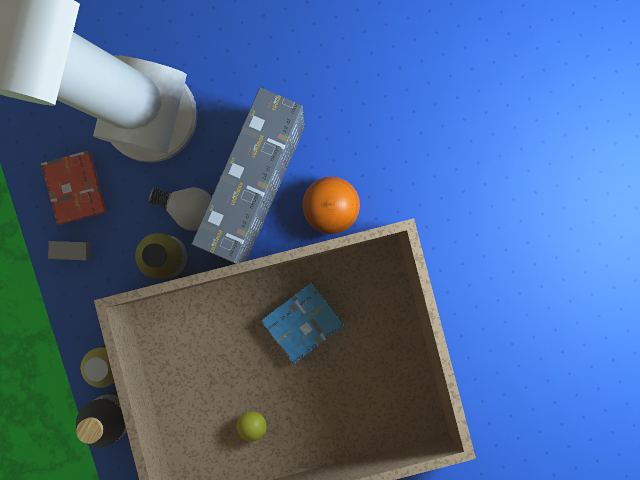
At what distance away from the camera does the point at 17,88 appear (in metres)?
1.552

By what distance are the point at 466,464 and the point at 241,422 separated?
0.309 meters

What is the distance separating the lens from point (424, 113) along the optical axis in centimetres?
215.0

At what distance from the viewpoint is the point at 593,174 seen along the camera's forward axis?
214.8cm

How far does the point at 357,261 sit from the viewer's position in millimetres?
2142

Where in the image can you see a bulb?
(182, 205)

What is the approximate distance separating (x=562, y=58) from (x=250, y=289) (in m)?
0.525

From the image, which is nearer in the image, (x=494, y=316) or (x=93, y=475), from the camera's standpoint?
(x=494, y=316)

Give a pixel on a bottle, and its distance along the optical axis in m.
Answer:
(161, 256), 1.975 m

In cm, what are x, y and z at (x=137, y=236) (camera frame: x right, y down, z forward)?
(-24.6, -0.5, 214.6)

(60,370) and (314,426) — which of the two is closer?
(314,426)

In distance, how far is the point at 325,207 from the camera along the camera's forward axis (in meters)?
2.077

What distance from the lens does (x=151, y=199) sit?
2112 millimetres

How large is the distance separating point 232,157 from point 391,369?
0.433 m

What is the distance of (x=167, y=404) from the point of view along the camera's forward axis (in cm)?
213.8

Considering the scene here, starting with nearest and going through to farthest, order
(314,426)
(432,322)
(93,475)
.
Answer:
(432,322) → (314,426) → (93,475)

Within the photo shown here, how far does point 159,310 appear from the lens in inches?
84.27

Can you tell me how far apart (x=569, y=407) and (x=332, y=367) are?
32.4cm

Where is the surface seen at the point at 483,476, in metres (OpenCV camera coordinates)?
(0.220, 0.318, 2.139)
